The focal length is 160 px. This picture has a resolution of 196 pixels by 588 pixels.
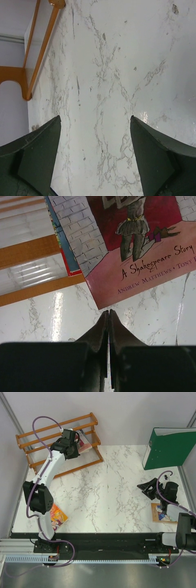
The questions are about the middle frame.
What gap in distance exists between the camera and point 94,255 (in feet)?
0.46

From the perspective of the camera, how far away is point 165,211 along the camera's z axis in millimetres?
136

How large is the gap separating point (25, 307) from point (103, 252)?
10.25 inches

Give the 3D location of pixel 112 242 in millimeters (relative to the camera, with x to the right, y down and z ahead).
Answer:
(13, -45, 139)

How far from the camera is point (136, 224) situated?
0.451ft

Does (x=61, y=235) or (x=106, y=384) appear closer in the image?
(x=106, y=384)

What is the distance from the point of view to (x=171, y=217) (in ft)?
0.45

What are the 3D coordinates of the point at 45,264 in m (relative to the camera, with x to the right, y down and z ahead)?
(-0.103, -0.057, 0.322)

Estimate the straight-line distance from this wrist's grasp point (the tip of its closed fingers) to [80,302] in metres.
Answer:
0.20

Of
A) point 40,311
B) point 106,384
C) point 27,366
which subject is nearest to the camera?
point 27,366

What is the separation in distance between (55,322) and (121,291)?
0.789 feet

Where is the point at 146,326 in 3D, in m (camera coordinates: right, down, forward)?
(0.112, 0.073, 0.358)

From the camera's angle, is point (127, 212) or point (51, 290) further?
point (51, 290)

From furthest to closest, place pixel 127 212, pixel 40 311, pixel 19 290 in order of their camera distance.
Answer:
pixel 40 311
pixel 19 290
pixel 127 212

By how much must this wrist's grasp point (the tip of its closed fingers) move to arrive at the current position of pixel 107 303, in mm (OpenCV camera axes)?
(-1, -11, -4)

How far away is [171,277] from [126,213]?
2.72 inches

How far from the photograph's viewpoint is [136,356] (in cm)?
3.2

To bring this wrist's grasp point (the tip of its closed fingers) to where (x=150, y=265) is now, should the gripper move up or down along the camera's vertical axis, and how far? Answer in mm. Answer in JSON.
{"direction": "up", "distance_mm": 44}

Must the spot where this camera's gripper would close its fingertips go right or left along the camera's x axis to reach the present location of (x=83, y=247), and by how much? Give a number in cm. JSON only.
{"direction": "left", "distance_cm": 2.3}

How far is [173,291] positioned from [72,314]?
9.14 inches

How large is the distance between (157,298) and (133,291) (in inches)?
9.18

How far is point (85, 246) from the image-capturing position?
14.0cm

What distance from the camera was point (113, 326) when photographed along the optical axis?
0.334 feet

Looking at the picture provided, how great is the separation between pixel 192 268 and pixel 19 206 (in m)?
0.31

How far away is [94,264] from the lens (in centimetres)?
14.1

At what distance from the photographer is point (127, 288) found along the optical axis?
5.59 inches
